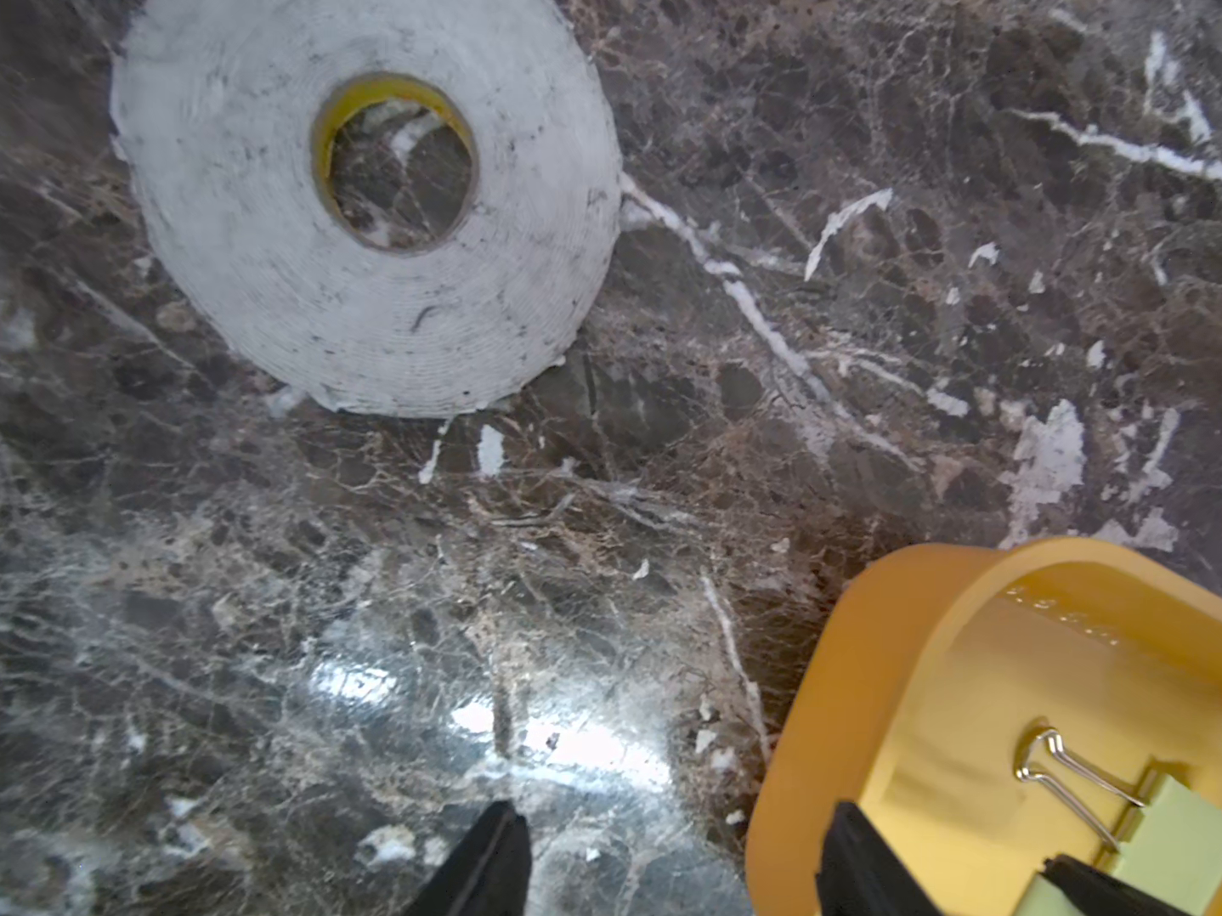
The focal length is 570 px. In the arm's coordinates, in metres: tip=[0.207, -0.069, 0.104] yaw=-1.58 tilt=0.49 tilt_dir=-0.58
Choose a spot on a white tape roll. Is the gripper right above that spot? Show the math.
White tape roll: pixel (415, 334)
Spot straight below the gripper: (597, 656)
Gap right in the image ≈ -0.050 m
Gap up in the image ≈ 0.090 m
Image right, in the arm's axes = (cos(yaw), sin(yaw)) = (cos(-1.58), sin(-1.58)) = (-0.009, -1.000)
Image up, in the arm's axes = (-sin(yaw), cos(yaw)) = (1.000, -0.009)
Move = gap right × image right + gap up × image up = -0.050 × (-0.009, -1.000) + 0.090 × (1.000, -0.009) = (0.090, 0.049) m
Target = tip + move = (0.207, -0.069) + (0.090, 0.049) = (0.297, -0.020) m
Distance to move = √(0.090² + 0.049²) = 0.102 m
Lined up (within 0.02 m)? 0.102 ≥ 0.02, so no
